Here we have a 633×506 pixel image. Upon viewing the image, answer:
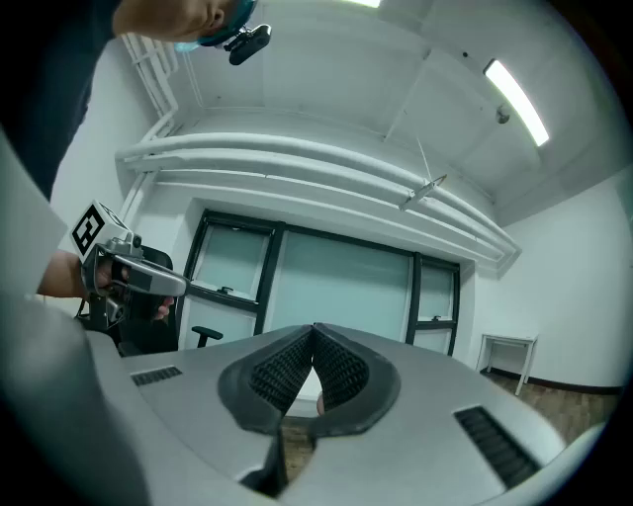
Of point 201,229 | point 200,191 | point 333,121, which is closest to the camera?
point 200,191

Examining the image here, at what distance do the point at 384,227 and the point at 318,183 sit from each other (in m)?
0.80

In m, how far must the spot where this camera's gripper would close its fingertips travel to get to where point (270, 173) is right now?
1.28

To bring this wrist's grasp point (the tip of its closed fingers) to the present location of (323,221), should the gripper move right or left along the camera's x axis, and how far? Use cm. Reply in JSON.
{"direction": "right", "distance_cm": 8.3}

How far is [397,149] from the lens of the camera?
1695mm

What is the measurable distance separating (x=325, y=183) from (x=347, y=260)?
2.937ft

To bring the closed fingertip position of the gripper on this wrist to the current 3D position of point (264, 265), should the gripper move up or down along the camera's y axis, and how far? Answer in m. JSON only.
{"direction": "down", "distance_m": 0.100}

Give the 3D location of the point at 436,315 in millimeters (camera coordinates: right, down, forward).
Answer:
(1690, 915, 1666)

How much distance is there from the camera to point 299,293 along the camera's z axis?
154.5 centimetres

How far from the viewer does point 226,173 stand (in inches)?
48.80

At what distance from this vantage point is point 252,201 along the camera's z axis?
133.3 cm

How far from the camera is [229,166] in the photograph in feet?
3.50

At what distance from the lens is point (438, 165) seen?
72.37 inches

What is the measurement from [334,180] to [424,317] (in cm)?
202.9

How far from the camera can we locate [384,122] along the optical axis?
58.04 inches

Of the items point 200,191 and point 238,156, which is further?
point 200,191

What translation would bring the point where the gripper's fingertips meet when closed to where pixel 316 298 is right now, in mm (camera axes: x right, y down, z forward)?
(6, 464, 1445)

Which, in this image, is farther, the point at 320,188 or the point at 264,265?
the point at 264,265

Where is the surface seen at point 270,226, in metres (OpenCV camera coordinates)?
(-0.498, -0.261, 1.584)

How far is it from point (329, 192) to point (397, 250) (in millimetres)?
1127

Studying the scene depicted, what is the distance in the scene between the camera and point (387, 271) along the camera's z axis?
172.7cm

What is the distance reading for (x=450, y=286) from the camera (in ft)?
5.93

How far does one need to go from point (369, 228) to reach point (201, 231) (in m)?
1.84

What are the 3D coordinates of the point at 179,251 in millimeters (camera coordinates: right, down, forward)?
(-1382, 9, 1204)

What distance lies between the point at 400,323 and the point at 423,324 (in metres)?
0.36

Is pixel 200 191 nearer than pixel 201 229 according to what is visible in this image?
Yes

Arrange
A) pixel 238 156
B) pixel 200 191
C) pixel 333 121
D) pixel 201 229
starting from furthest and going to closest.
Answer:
pixel 333 121 → pixel 201 229 → pixel 200 191 → pixel 238 156
